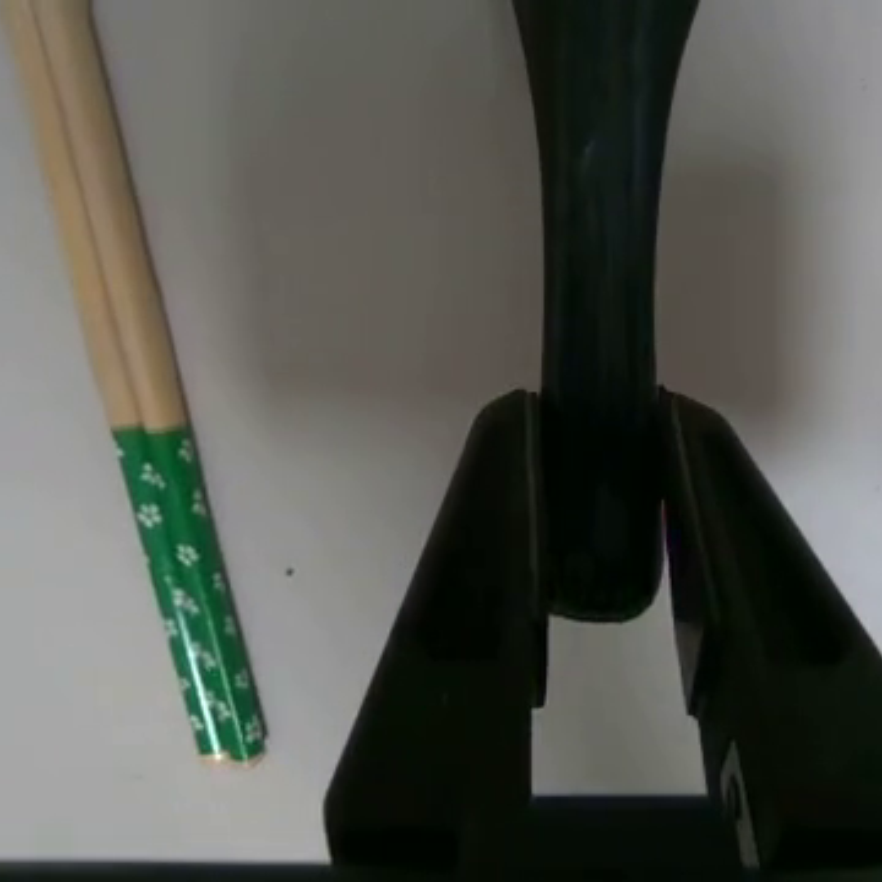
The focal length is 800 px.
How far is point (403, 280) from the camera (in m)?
0.17
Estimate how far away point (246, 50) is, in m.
0.16
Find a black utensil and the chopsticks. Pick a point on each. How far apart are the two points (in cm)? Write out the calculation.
Black utensil: at (594, 270), depth ≈ 11.4 cm
Chopsticks: at (128, 368), depth ≈ 16.7 cm
Offset in the image plane ≈ 9.4 cm
Depth offset = 16.7 - 11.4 = 5.3 cm
Distance = √(offset in the image plane² + depth offset²) = √(9.4² + 5.3²) = 10.8 cm
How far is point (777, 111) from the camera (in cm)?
15.4
